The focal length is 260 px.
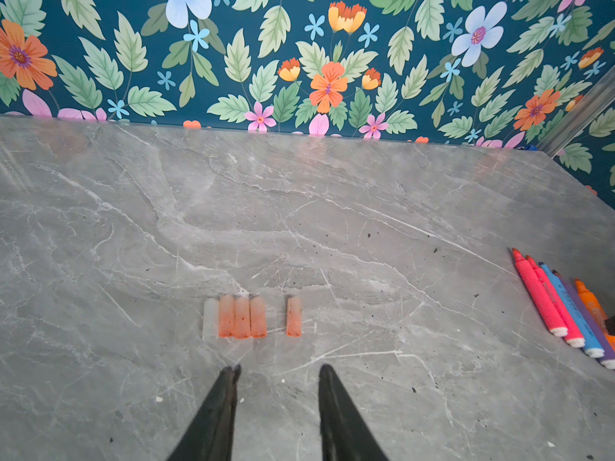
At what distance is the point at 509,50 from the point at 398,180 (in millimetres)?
317

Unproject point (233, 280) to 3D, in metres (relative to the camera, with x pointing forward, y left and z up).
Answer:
(0.287, 0.086, -0.054)

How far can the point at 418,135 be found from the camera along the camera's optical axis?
0.62m

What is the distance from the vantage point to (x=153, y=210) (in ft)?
1.04

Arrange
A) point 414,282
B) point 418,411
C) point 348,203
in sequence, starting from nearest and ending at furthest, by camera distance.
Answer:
point 418,411, point 414,282, point 348,203

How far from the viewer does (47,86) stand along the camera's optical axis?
37.9 cm

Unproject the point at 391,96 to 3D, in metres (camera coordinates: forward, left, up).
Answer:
(0.538, -0.162, 0.249)

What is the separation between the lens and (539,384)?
30.2 cm

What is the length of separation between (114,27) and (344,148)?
41.0 centimetres

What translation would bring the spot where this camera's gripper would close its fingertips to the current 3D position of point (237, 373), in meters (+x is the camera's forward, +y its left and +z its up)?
(0.138, 0.054, -0.072)

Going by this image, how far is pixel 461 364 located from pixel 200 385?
0.27m

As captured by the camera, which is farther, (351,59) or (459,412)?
(351,59)

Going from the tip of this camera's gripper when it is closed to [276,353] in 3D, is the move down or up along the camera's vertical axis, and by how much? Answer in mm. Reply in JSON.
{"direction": "down", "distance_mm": 61}

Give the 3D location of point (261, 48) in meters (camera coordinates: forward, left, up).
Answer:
(0.425, 0.078, 0.282)

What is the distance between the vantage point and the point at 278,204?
377 mm

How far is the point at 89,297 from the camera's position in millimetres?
236

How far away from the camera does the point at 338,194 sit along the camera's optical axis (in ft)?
1.38

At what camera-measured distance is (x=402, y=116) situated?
57.5 centimetres

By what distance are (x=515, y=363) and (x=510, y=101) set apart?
1.770 ft

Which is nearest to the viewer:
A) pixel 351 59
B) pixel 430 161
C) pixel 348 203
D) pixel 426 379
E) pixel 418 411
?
pixel 418 411

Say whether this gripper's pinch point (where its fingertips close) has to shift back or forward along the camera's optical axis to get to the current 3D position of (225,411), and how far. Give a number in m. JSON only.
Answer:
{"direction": "back", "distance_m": 0.024}

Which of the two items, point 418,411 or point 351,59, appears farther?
point 351,59

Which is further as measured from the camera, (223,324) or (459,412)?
(459,412)

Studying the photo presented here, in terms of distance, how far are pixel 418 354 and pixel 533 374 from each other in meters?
0.13

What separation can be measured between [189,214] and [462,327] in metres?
0.36

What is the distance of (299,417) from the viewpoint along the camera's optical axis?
0.733ft

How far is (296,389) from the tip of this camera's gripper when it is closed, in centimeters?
16.7
